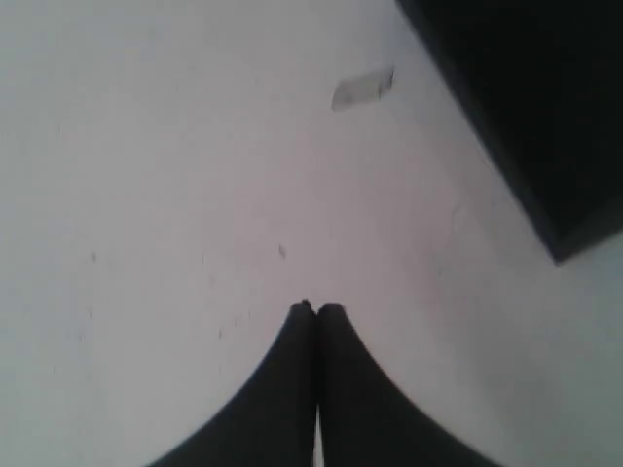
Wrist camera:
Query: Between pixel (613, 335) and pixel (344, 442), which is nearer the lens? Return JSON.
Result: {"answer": "pixel (344, 442)"}
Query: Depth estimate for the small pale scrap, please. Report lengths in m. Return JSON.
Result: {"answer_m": 0.377}
